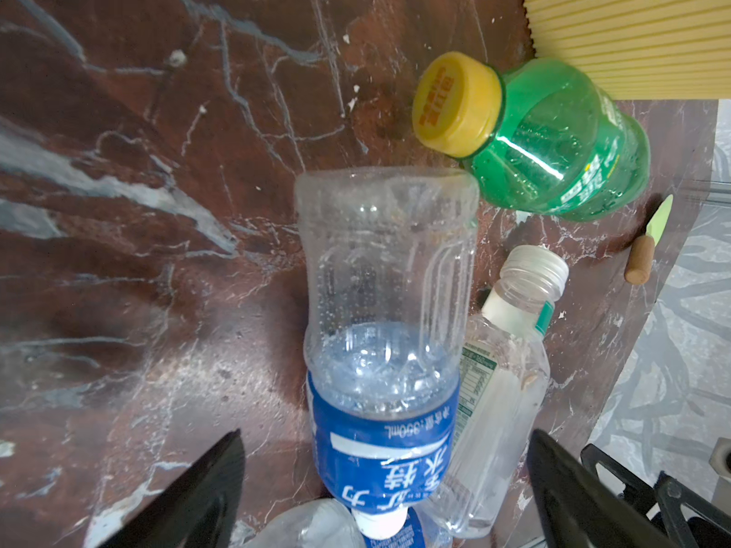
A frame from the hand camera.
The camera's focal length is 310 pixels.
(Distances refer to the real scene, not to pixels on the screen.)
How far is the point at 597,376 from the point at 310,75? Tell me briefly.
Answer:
58 cm or so.
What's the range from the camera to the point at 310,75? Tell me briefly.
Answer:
11 cm from the camera.
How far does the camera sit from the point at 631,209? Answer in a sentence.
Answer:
I'd say 34 cm.
